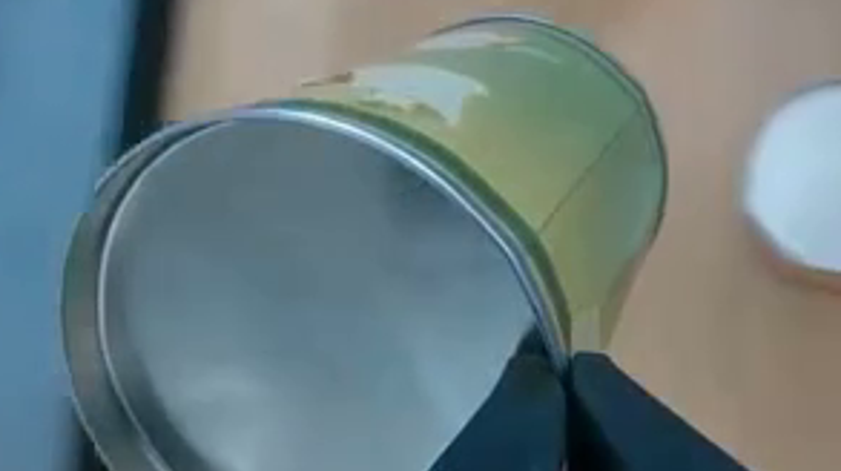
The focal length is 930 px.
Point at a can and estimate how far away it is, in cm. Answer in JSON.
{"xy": [343, 234], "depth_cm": 13.0}
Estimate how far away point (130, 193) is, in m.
0.12
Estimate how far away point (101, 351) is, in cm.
13.1
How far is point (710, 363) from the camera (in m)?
0.41
